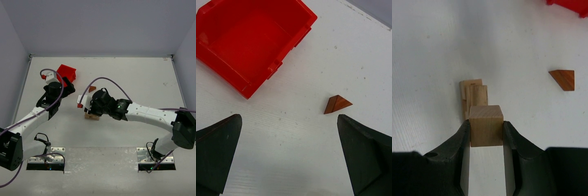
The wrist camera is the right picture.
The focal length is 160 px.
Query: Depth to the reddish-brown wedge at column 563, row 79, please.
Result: 0.328 metres
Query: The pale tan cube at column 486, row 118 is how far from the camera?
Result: 0.136 metres
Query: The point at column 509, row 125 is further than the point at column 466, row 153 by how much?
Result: 0.037 metres
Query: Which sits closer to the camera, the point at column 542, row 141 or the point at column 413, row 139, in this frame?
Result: the point at column 413, row 139
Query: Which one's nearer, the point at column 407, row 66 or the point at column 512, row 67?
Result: the point at column 407, row 66
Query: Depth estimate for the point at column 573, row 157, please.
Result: 0.034 metres
